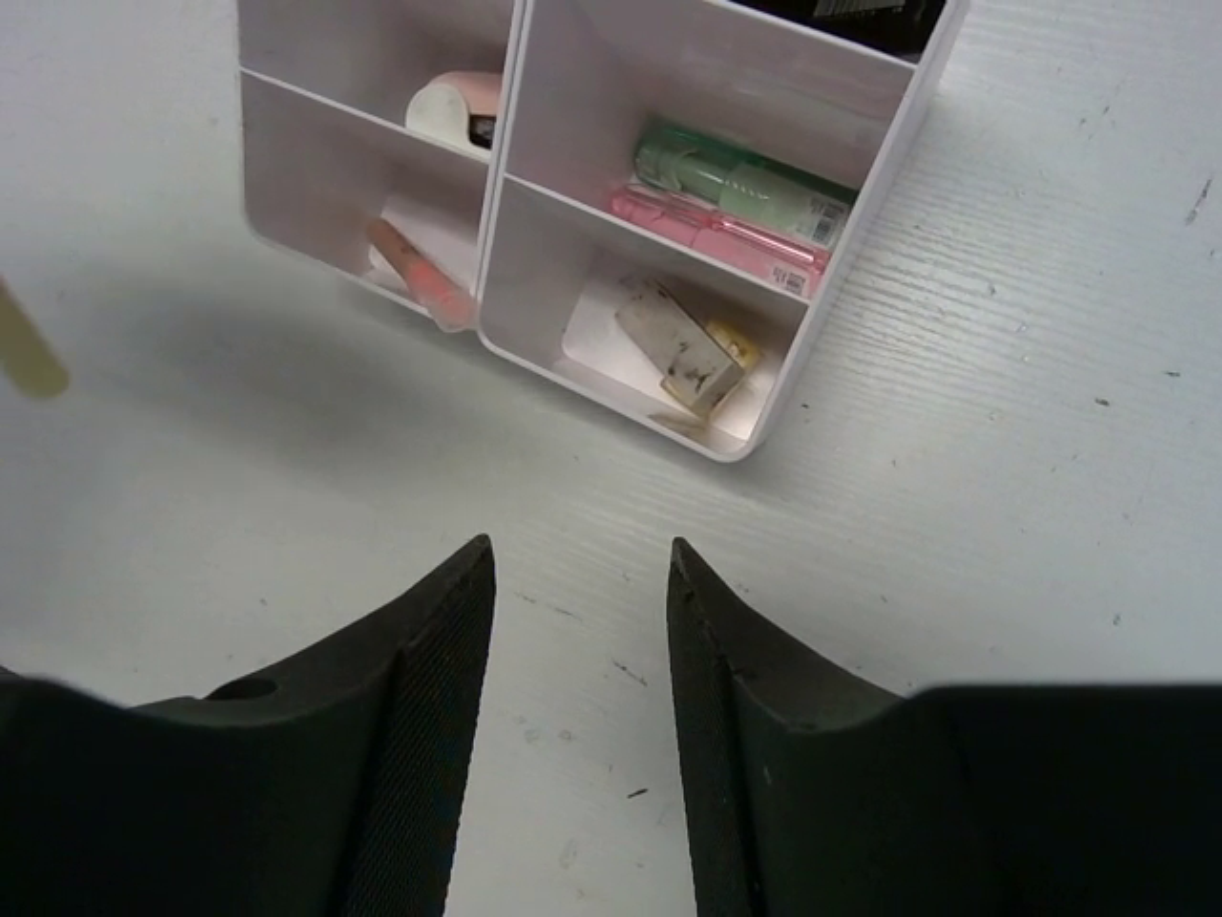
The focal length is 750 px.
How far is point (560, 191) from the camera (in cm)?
23.9
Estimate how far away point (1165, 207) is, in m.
0.24
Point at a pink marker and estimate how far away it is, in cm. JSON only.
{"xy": [791, 266], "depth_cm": 25.0}
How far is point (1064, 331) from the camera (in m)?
0.25
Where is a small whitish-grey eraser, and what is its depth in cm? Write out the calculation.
Position in the image: (701, 373)
Opposite edges: (651, 360), (694, 319)
Apparent size = sqrt((694 - 651)**2 + (360 - 319)**2) = 59 px
Actual size ~ 2.0 cm
Distance from the camera = focal length * actual size / apparent size = 750 * 2.0 / 59 = 25.4 cm
